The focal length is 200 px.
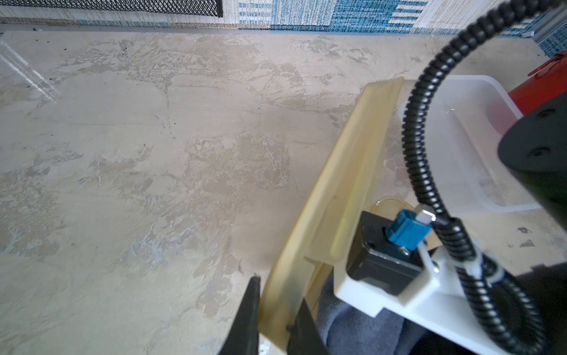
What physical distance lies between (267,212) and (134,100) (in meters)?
0.252

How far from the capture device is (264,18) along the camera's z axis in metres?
0.400

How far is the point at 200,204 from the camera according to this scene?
24.5 cm

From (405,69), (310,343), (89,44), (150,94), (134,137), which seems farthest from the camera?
(405,69)

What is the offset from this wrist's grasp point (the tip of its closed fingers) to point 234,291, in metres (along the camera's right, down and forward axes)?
(-0.043, 0.070, 0.118)

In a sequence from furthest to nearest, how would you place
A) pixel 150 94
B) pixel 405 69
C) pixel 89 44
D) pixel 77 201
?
pixel 405 69
pixel 89 44
pixel 150 94
pixel 77 201

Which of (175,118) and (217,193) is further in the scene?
(175,118)

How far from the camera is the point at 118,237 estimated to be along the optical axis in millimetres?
222

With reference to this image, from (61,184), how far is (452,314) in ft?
1.230

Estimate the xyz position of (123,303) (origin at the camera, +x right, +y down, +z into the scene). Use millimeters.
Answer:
(-152, 124, 199)

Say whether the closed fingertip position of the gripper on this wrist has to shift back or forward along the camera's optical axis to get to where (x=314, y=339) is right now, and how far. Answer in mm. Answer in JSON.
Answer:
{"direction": "back", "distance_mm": 35}

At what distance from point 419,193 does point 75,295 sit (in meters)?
0.309

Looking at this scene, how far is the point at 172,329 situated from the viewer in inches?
7.69

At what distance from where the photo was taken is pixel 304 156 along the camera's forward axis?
0.288 m

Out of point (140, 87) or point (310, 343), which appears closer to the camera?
point (310, 343)

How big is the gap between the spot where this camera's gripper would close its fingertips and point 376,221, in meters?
0.072

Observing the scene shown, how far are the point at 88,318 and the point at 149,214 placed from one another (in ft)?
0.333

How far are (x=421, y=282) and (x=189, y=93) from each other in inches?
13.35

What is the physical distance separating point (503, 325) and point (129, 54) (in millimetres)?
486

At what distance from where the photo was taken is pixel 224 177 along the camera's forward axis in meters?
0.263

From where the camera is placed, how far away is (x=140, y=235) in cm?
22.5

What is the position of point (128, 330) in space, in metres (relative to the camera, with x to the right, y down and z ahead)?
(-0.141, 0.144, 0.192)

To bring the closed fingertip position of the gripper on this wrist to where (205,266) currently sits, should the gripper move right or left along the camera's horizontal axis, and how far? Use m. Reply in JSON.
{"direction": "left", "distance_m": 0.076}

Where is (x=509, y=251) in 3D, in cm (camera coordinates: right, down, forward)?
(31.5, 10.0, 26.5)

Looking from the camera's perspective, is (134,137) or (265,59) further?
(265,59)

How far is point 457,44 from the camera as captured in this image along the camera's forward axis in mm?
90

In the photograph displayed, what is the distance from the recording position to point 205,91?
0.315 metres
